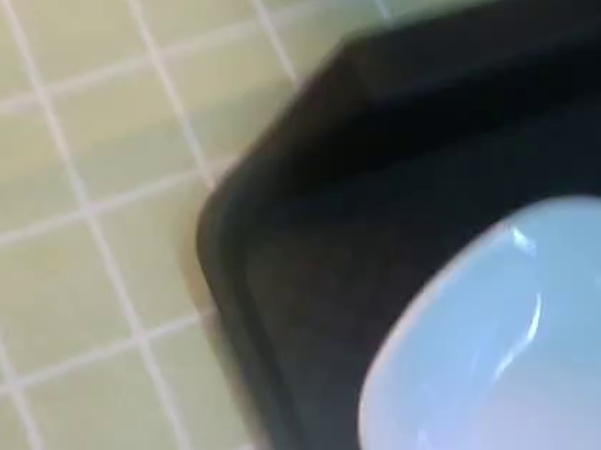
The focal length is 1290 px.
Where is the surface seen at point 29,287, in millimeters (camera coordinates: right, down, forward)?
(-86, 21, 448)

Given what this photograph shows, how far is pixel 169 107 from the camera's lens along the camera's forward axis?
46.9cm

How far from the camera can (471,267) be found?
0.407 meters

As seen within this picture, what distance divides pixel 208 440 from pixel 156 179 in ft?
0.306

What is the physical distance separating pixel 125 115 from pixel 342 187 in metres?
0.079

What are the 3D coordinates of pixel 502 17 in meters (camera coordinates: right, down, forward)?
(0.067, -0.070, 0.437)

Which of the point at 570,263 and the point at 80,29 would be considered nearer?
the point at 570,263

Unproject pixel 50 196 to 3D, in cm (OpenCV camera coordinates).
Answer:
(-8.1, -0.9, 46.0)

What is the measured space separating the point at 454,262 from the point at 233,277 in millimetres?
74

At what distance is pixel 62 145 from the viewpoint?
18.38 inches

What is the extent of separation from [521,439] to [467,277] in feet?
0.178

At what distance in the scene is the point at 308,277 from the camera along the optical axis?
438 millimetres

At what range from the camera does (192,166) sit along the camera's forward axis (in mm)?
460

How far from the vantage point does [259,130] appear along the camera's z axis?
1.517ft

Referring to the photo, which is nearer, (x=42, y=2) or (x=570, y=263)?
(x=570, y=263)

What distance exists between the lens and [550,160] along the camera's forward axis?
0.446 metres

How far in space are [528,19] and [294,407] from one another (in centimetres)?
15.1

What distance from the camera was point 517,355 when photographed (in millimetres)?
414

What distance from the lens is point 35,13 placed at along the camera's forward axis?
48.7 cm
